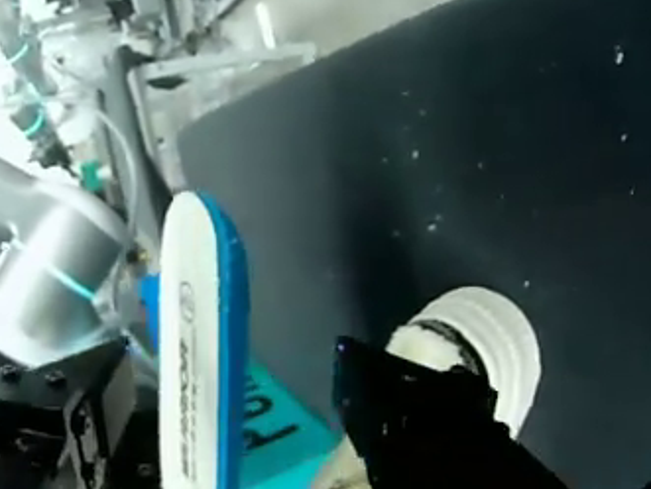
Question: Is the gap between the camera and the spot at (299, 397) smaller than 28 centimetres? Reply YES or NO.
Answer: NO

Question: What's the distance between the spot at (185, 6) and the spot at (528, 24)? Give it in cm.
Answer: Best guess: 281.6 centimetres.

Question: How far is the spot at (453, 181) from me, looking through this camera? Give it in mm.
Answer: Its depth is about 207 millimetres.

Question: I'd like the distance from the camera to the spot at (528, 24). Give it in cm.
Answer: It's roughly 14.0 centimetres from the lens.

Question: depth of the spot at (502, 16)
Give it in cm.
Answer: I'd say 14.8 centimetres.

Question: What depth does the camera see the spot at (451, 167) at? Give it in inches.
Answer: Close to 8.1 inches.

